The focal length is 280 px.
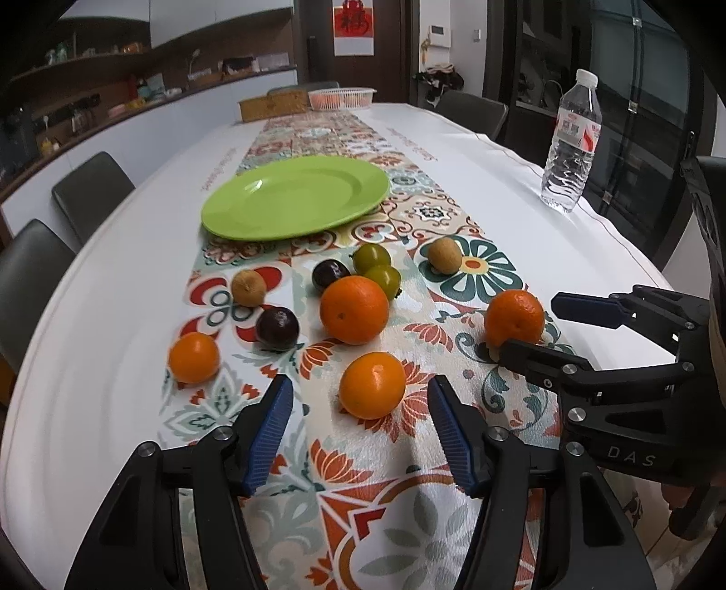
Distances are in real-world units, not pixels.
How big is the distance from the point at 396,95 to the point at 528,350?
2.635 m

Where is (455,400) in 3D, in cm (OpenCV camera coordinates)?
(3.5, 3.4, 9.4)

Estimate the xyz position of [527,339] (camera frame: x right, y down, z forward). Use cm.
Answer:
(9.9, 1.9, 14.4)

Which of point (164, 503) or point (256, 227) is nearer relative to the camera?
point (164, 503)

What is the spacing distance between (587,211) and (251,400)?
52.6 cm

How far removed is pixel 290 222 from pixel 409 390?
7.80 inches

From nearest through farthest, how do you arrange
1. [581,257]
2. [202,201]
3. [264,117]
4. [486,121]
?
1. [581,257]
2. [202,201]
3. [486,121]
4. [264,117]

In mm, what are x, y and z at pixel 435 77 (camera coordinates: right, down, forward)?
(571, -1732, 1507)

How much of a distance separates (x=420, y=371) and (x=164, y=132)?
1.962 meters

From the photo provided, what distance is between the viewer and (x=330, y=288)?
0.525ft

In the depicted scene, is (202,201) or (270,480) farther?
(202,201)

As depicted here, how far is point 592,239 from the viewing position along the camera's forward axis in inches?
10.66

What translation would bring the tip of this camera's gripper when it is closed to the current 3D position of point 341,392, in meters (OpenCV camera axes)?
(-0.009, 0.006, 0.001)

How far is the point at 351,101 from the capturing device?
83.2cm

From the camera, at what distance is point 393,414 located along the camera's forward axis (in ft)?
0.470

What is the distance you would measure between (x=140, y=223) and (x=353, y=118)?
26.29 inches

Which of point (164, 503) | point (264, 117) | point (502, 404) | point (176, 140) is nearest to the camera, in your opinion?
point (164, 503)

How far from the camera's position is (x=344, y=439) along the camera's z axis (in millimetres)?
134

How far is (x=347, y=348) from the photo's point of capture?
0.562ft

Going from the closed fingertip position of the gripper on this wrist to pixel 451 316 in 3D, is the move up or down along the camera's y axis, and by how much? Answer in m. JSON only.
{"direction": "up", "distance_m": 0.029}

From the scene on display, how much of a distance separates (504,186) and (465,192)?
0.091 meters

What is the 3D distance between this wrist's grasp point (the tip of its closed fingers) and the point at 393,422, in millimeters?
33

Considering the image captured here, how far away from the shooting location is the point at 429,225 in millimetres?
266

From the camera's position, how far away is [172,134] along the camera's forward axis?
1.247 metres

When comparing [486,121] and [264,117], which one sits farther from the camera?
[264,117]

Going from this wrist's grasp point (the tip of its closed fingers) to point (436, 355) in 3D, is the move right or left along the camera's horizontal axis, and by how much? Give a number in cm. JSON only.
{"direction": "right", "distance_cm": 4.7}

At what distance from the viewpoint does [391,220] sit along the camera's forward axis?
10.64 inches
